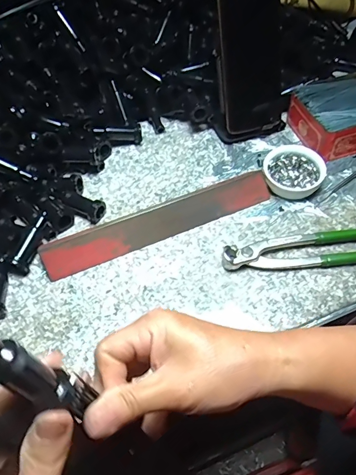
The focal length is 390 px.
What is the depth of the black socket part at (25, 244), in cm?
40.9
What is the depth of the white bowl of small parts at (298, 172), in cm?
47.1
